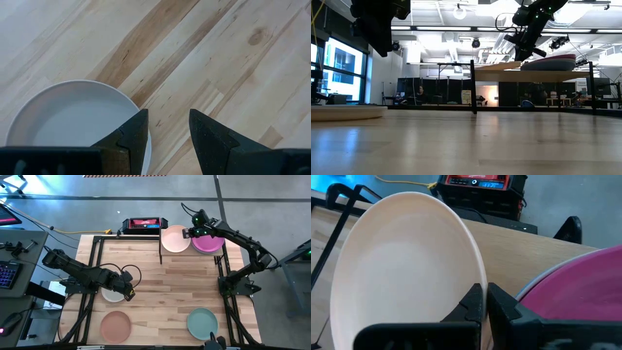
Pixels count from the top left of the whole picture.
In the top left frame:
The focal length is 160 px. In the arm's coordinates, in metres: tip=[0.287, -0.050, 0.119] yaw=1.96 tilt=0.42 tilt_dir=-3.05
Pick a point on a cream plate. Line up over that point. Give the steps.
Cream plate: pixel (73, 116)
Spot straight below the gripper: (152, 105)
Gap right in the picture: about -0.116 m
Gap up in the picture: about -0.015 m
Picture right, in the arm's axes = (cos(yaw), sin(yaw)) = (cos(1.96), sin(1.96)) = (-0.379, 0.925)
Picture up, in the arm's axes = (-sin(yaw), cos(yaw)) = (-0.925, -0.379)
Move = gap right * picture right + gap up * picture up = -0.116 * (-0.379, 0.925) + (-0.015) * (-0.925, -0.379) = (0.058, -0.102) m
Goal = tip + move = (0.287, -0.050) + (0.058, -0.102) = (0.345, -0.152) m
Distance to move = sqrt(0.058^2 + (-0.102)^2) = 0.117 m
Lined up already (within 0.02 m)? 0.117 >= 0.02, so no
